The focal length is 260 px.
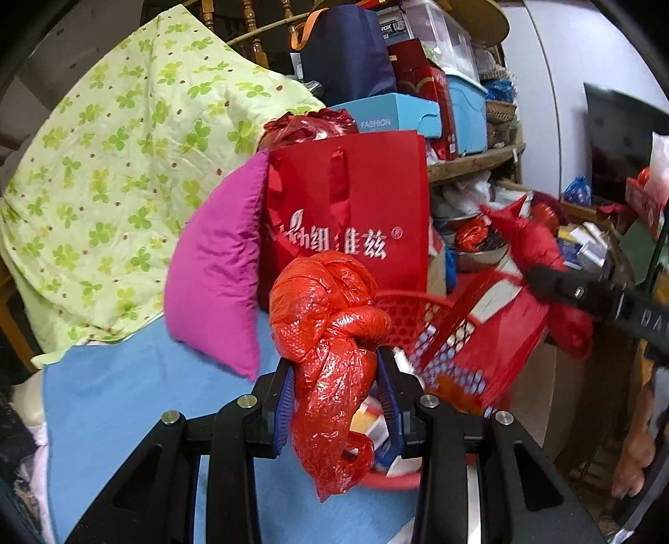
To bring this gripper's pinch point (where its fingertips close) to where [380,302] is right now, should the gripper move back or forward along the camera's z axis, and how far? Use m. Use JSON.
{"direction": "forward", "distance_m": 0.204}

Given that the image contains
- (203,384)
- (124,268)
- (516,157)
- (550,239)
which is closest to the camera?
(550,239)

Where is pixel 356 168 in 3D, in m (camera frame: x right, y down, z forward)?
(0.029, -0.157, 0.315)

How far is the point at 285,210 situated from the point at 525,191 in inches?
67.13

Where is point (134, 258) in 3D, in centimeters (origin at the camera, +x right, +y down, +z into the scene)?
(-76.6, -10.9, 76.5)

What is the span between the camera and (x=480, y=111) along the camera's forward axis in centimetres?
79.0

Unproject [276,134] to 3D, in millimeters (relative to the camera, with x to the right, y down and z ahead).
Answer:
(-116, -306, 441)

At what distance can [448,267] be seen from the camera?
105.0 centimetres

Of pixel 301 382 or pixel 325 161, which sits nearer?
pixel 301 382

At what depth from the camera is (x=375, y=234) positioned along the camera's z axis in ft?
1.115

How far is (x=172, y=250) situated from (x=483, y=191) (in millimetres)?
1335

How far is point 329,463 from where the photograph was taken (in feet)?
0.297

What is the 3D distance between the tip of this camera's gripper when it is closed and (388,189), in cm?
24.4

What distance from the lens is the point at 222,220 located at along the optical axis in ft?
1.298

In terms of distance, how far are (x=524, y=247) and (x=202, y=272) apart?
1.448 ft

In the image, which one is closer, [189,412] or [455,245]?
[189,412]

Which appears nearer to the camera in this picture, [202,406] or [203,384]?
[202,406]

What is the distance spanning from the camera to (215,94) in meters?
0.526

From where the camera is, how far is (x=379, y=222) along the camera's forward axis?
33.0cm

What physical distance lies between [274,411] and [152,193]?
1070mm

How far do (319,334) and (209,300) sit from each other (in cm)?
35.7

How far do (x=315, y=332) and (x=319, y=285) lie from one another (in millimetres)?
20

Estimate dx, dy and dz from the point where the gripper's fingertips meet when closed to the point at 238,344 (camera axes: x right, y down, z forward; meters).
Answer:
(-0.160, 0.061, 0.274)

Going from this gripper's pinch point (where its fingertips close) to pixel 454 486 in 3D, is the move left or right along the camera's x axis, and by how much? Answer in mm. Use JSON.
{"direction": "right", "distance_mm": 29}

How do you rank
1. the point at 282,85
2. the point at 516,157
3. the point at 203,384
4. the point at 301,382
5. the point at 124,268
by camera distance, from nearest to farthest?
the point at 301,382, the point at 203,384, the point at 282,85, the point at 124,268, the point at 516,157

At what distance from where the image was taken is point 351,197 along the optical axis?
33.7 cm

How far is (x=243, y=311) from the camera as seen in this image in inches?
16.07
